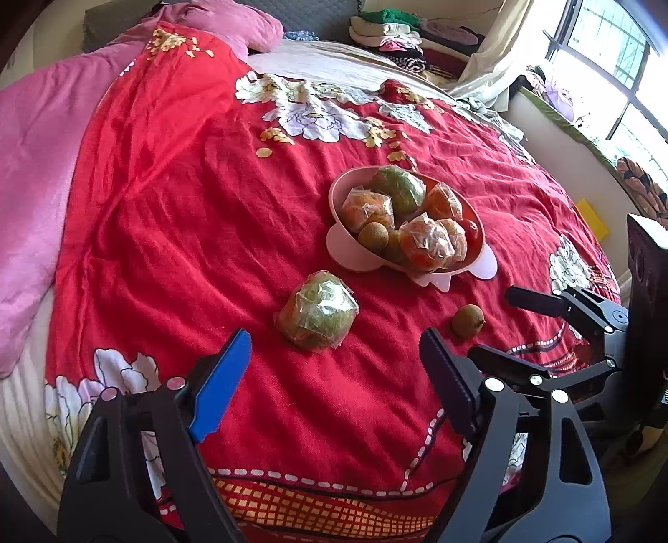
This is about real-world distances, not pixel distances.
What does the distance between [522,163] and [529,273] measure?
389mm

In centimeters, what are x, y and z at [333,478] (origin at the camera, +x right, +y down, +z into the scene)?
(0.0, 11.4, 10.5)

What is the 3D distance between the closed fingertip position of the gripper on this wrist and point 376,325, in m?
0.05

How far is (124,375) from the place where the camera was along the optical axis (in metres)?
0.11

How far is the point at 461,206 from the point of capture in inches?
9.68

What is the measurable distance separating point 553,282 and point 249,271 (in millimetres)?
326

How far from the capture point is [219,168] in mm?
216

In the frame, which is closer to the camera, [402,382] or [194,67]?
[402,382]

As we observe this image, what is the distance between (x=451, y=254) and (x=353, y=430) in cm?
13.5

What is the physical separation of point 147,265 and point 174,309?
0.05 meters

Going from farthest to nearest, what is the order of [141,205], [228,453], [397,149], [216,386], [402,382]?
[397,149], [141,205], [402,382], [228,453], [216,386]

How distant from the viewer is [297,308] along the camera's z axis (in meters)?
0.13

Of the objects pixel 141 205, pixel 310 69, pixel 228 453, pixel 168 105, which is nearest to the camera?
pixel 228 453

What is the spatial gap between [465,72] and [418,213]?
1.77 m

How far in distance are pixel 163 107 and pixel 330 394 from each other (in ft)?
1.04

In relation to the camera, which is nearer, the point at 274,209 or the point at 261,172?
the point at 274,209

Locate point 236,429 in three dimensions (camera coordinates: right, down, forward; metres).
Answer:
(-0.050, 0.084, 0.107)

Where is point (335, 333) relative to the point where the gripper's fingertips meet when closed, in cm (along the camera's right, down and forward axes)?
(0.1, 0.1, 0.8)

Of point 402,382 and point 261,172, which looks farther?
point 261,172

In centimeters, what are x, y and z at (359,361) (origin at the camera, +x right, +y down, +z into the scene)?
(1.7, 6.0, 15.7)

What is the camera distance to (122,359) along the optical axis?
11.4 centimetres

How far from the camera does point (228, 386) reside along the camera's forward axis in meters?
0.09

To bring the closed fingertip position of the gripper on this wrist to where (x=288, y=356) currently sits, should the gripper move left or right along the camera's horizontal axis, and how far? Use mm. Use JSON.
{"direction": "left", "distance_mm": 26}

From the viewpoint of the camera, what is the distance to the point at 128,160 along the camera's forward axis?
172mm

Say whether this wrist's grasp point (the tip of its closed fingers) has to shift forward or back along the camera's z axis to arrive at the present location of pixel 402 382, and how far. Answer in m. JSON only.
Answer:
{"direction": "forward", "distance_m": 0.021}

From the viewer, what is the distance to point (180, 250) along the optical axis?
0.17 meters

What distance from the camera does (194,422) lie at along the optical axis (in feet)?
0.18
